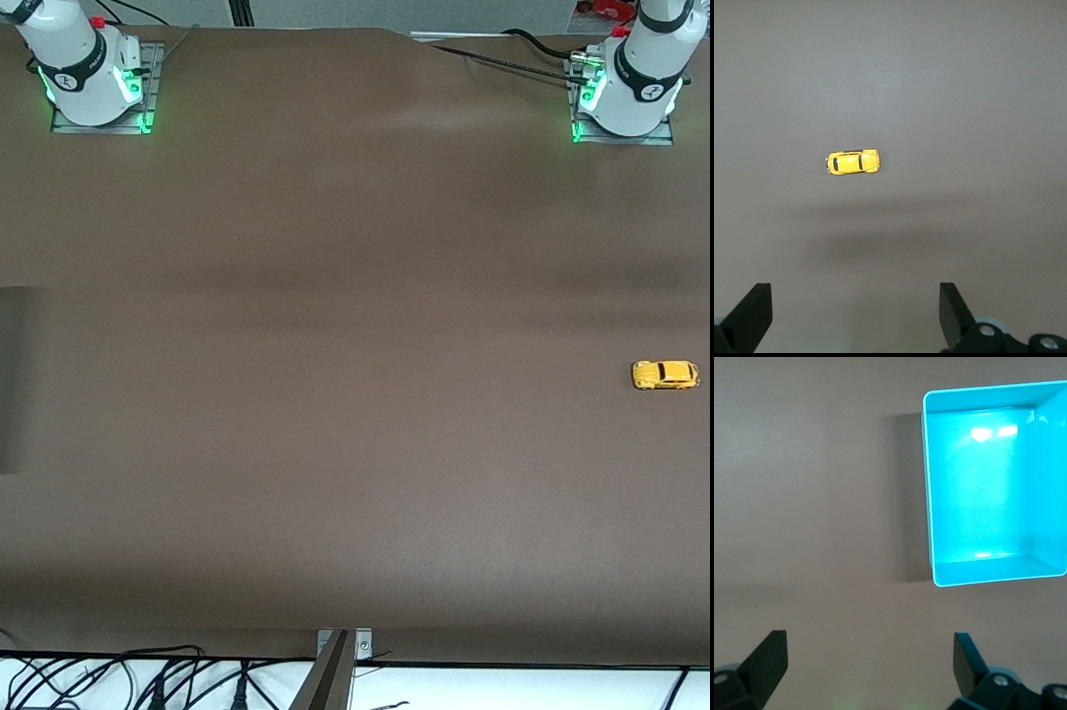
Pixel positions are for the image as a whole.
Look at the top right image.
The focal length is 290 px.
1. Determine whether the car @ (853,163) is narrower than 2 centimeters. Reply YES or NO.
NO.
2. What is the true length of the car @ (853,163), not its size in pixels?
10.7 centimeters.
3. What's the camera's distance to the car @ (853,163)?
56.7 centimeters.
